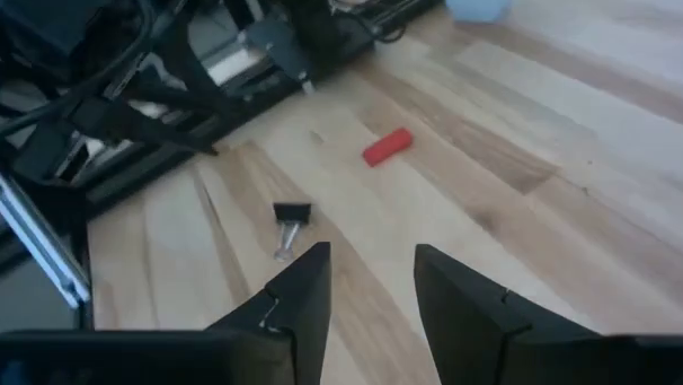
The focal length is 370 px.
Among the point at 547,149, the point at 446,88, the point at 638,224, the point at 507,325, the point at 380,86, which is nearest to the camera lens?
the point at 507,325

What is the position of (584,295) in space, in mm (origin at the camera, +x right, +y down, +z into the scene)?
(157, 66, 234)

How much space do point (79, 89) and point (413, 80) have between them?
0.315 meters

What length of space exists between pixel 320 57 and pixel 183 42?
0.210 metres

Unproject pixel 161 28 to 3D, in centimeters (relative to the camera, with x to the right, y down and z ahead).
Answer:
(-12.7, -11.5, 25.5)

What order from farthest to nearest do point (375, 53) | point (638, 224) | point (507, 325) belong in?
point (375, 53) > point (638, 224) > point (507, 325)

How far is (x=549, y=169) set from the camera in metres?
0.296

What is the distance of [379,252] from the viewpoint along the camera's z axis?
0.295 m

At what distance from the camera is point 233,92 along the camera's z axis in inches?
17.95

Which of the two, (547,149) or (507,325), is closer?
(507,325)

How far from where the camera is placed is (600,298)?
23.0 cm

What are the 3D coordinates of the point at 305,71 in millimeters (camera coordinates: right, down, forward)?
(-43, -146, 440)

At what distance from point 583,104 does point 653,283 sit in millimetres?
169

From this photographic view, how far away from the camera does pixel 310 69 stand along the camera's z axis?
0.442 metres

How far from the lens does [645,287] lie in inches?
8.94

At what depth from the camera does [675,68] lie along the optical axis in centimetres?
32.1

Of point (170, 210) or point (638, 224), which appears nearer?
point (638, 224)

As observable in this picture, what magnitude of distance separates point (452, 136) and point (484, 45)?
0.473ft

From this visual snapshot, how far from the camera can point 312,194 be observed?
13.86 inches

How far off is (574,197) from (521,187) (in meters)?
0.037

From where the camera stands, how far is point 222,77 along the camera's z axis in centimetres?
52.8

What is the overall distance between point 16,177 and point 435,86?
17.26 inches

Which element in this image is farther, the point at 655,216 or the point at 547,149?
the point at 547,149
